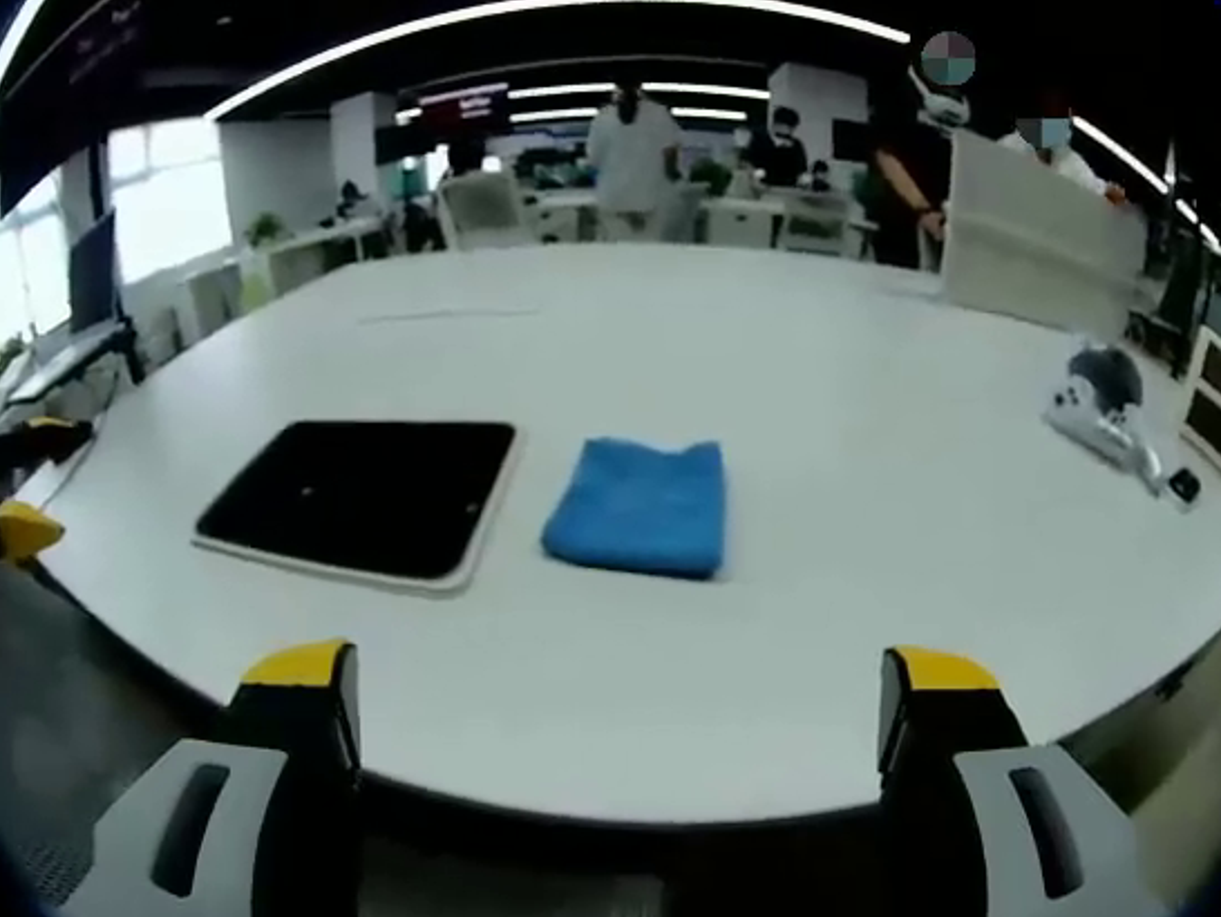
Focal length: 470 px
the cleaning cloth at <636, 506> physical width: 9.3 centimetres
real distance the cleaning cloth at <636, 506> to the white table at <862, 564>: 13.6 centimetres
